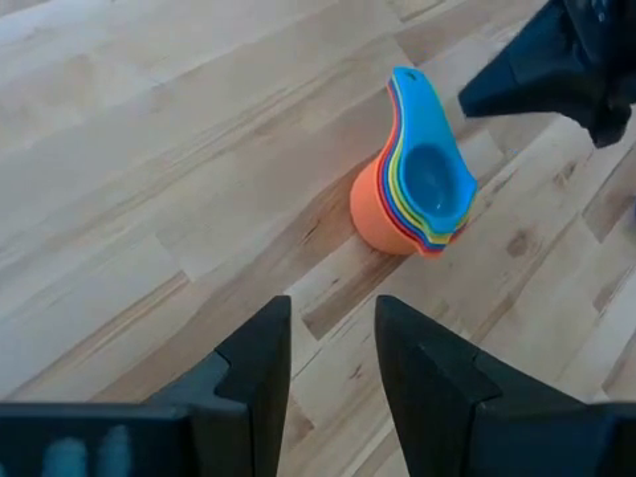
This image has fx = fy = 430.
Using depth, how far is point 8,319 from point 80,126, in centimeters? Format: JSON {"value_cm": 13.3}
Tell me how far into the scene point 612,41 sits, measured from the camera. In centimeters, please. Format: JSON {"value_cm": 22.7}
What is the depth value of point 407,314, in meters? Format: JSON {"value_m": 0.093}
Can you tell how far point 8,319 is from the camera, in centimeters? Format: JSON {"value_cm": 24.2}
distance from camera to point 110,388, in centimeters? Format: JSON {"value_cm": 25.5}
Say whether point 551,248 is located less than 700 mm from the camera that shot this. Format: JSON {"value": true}
